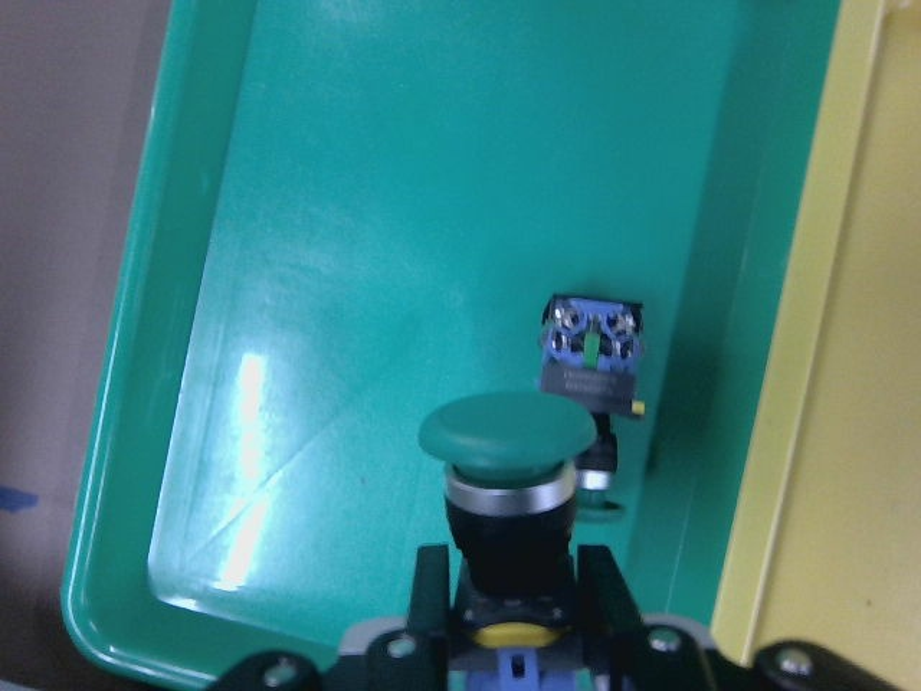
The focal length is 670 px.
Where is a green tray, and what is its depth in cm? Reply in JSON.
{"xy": [361, 173], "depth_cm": 27.0}
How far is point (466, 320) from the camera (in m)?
0.267
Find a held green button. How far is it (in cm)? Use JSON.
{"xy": [504, 436], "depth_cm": 14.1}
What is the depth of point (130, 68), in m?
0.281
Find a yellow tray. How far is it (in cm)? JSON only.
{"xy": [806, 362], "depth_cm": 22.8}
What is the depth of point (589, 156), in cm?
26.2
